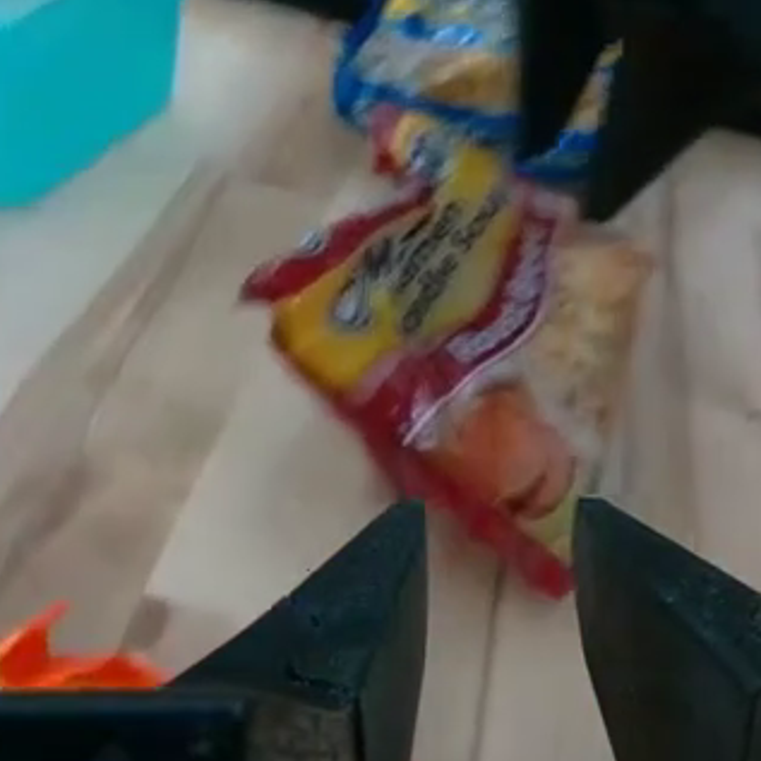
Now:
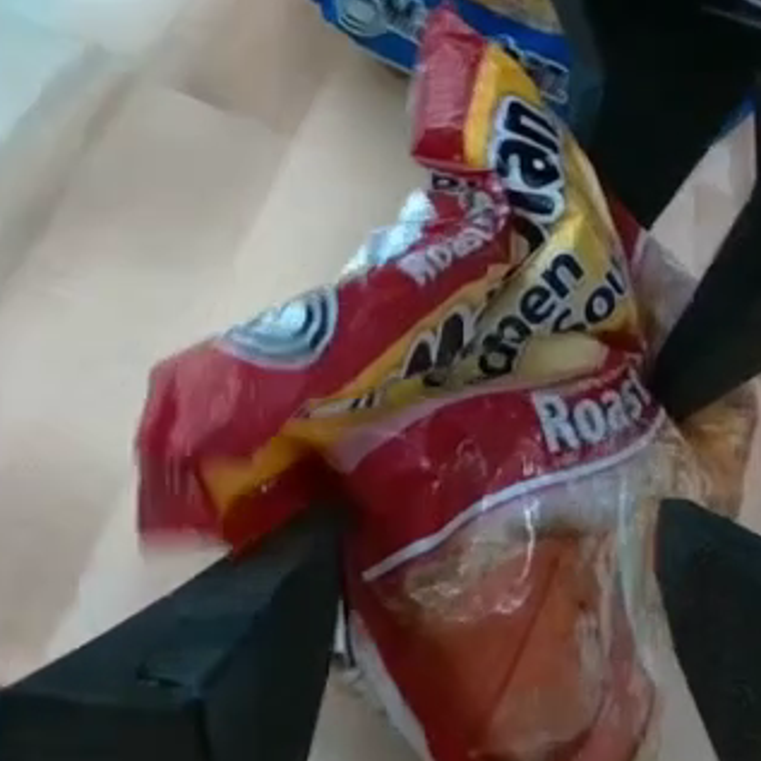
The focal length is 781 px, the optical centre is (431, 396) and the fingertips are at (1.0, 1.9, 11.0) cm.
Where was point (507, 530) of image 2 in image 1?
[467, 396]
